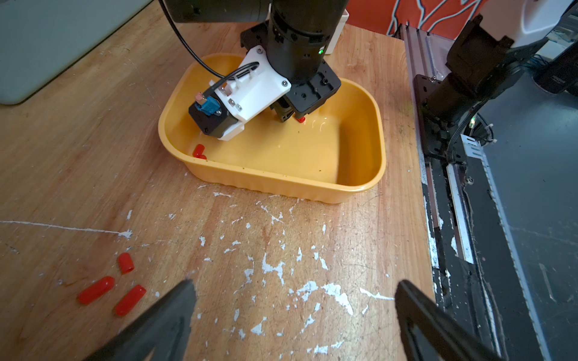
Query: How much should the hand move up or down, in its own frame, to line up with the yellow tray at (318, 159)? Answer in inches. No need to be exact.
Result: Down by 1 inch
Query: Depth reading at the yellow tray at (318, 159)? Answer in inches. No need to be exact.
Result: 11 inches
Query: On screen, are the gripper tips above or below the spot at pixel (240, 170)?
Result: Below
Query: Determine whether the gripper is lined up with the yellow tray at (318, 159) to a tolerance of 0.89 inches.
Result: No
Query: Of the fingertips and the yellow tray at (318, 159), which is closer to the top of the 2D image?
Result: The yellow tray at (318, 159)
